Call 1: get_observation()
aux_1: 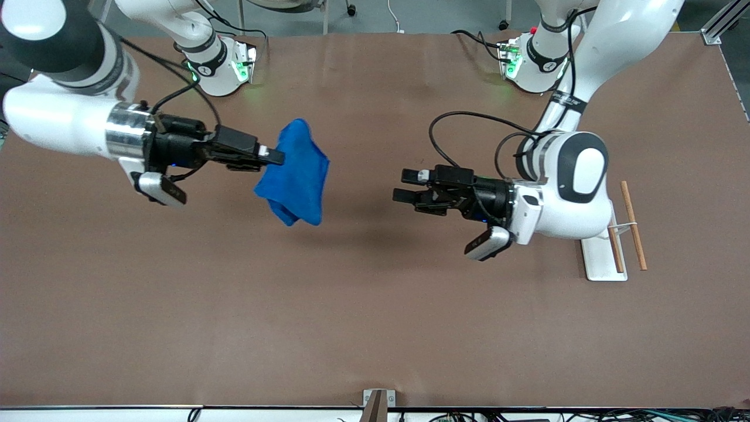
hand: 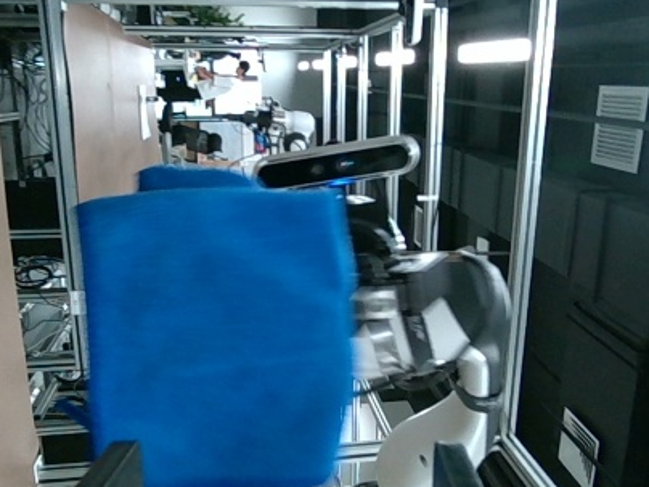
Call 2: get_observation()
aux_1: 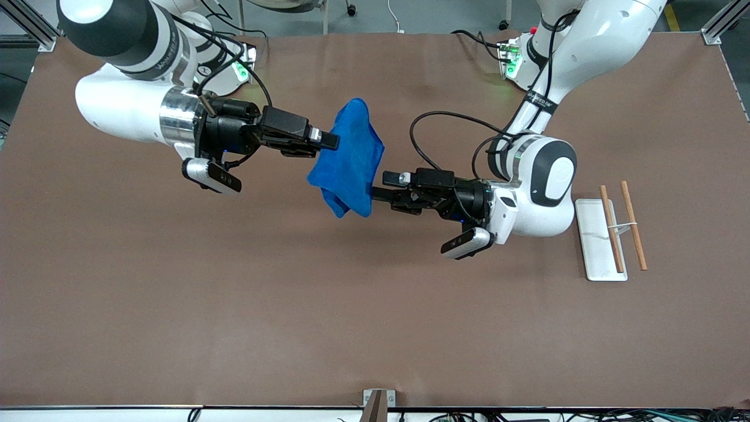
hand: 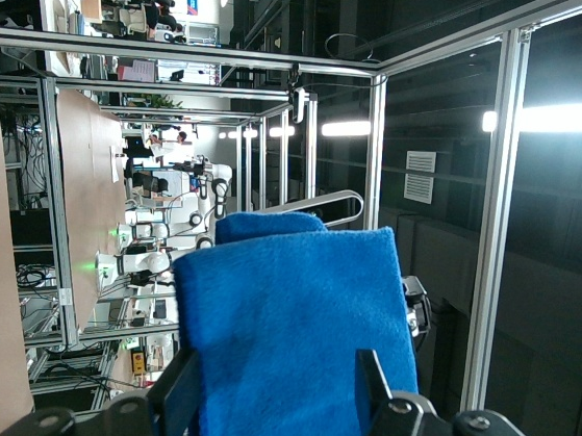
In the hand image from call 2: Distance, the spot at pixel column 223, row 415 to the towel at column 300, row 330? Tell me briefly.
The distance is about 1.6 in.
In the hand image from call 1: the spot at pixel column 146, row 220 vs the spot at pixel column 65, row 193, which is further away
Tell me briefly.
The spot at pixel column 65, row 193 sits farther back.
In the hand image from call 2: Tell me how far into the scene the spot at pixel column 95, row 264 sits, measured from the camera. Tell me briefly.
About 93.7 in from the camera.
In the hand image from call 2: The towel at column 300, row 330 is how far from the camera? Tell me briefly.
Around 6.3 in.
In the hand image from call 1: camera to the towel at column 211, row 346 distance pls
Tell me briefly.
8.1 in.
